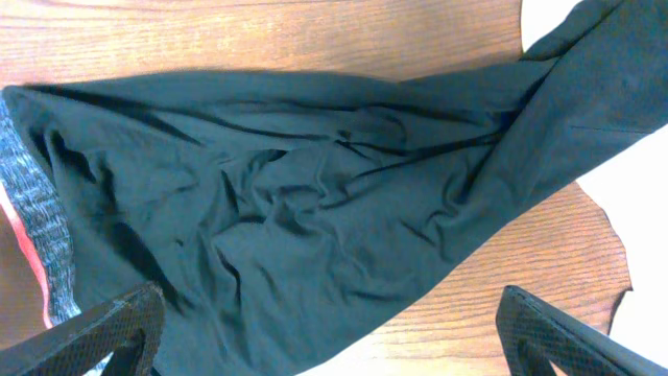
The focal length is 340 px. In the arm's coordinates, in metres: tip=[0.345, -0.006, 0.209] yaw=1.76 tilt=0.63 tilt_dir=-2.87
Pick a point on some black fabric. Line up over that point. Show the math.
Black fabric: pixel (293, 193)
Spot straight below the gripper: (346, 271)
Offset right in the picture ≈ -0.049 m
Offset up in the picture ≈ 0.072 m
Picture right, in the arm's axes = (cos(yaw), sin(yaw)) = (cos(1.76), sin(1.76)) = (-0.188, 0.982)
Picture up, in the arm's axes = (-sin(yaw), cos(yaw)) = (-0.982, -0.188)
Move = offset right * picture right + offset up * picture up = -0.049 * (-0.188, 0.982) + 0.072 * (-0.982, -0.188) = (-0.061, -0.062) m
Target = tip + move = (0.345, -0.006) + (-0.061, -0.062) = (0.284, -0.068) m
Distance to move = sqrt((-0.061)^2 + (-0.062)^2) = 0.087 m
Already lined up (within 0.02 m)? 0.087 >= 0.02, so no
